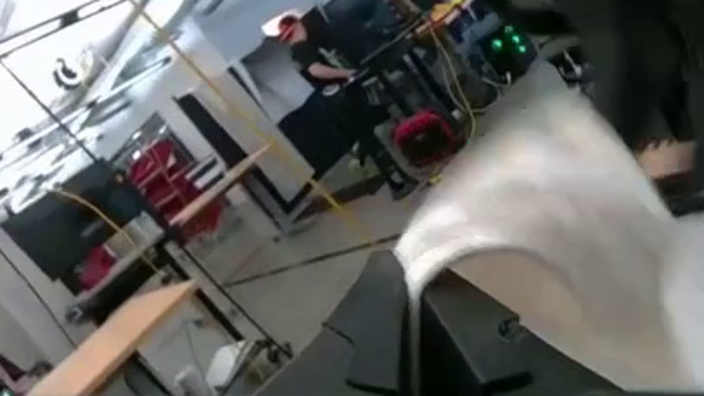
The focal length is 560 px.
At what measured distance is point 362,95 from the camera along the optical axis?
16.371 ft

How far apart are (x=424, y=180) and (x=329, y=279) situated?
120.8cm

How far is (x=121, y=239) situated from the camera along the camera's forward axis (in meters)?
3.504

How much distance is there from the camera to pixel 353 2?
16.183 feet

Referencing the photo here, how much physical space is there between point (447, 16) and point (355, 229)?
2.148 meters

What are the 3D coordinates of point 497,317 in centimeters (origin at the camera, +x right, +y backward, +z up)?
(1.9, -7.3, -1.5)

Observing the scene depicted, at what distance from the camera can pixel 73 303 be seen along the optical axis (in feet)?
11.128

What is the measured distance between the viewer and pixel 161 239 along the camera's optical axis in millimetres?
3548

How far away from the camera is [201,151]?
4.923 m

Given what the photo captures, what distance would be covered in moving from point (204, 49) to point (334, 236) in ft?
6.727

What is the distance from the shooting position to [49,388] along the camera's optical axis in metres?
2.367

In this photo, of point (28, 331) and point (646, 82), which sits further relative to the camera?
point (28, 331)

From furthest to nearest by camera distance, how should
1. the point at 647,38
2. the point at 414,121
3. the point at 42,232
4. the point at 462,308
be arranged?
1. the point at 414,121
2. the point at 42,232
3. the point at 647,38
4. the point at 462,308

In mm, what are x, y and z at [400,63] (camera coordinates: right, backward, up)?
(441, -5031, 1225)

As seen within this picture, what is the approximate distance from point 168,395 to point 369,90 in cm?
300.2

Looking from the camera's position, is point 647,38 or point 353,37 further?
point 353,37

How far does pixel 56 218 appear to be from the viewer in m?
3.352

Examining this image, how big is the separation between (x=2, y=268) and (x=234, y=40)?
2.658m

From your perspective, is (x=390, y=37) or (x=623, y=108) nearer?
(x=623, y=108)

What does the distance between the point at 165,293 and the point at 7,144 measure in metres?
2.596

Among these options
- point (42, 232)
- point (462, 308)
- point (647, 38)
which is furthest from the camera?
point (42, 232)

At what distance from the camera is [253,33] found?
16.744 feet

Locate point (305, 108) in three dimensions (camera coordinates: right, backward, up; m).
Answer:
(-0.423, -5.115, 0.825)
